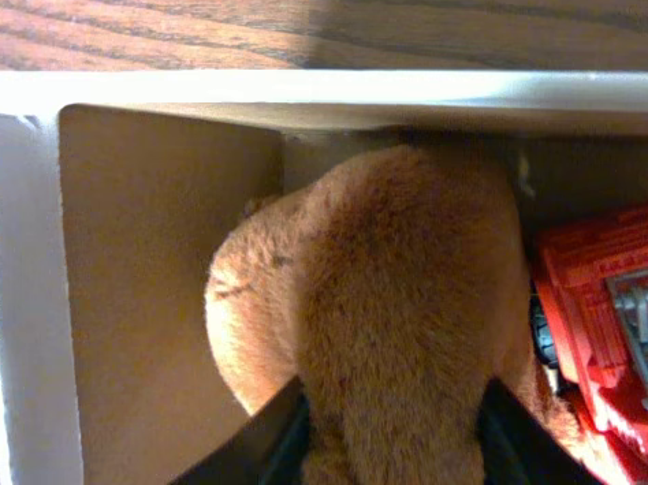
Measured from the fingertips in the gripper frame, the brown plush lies 4 millimeters left, 31 millimeters up and 7 millimeters back.
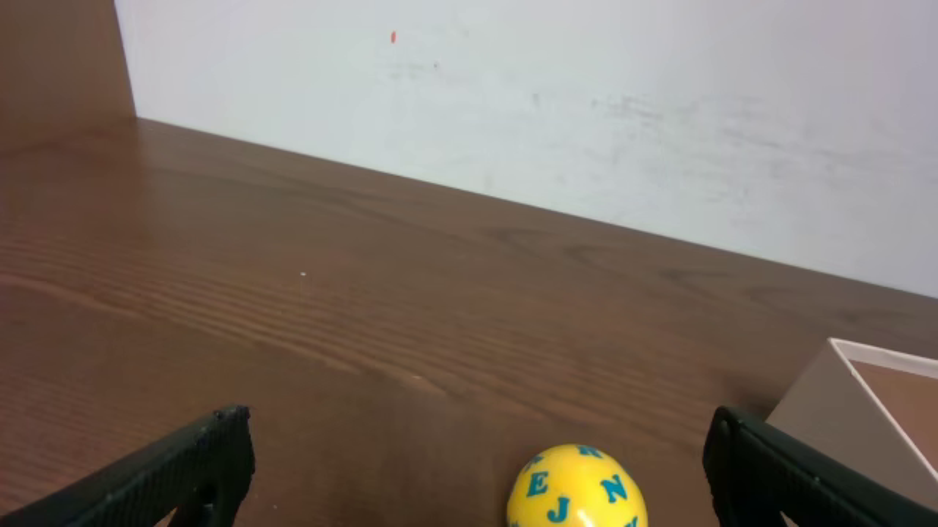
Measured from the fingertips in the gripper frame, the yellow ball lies 46 millimeters right, 107 millimeters down and 72 millimeters forward.
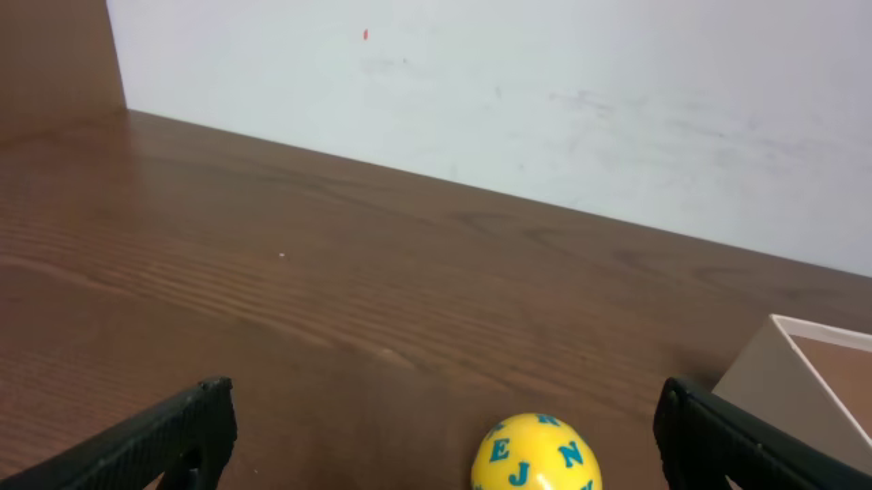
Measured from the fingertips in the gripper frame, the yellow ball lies 46 millimeters right, 107 millimeters down and 72 millimeters forward.
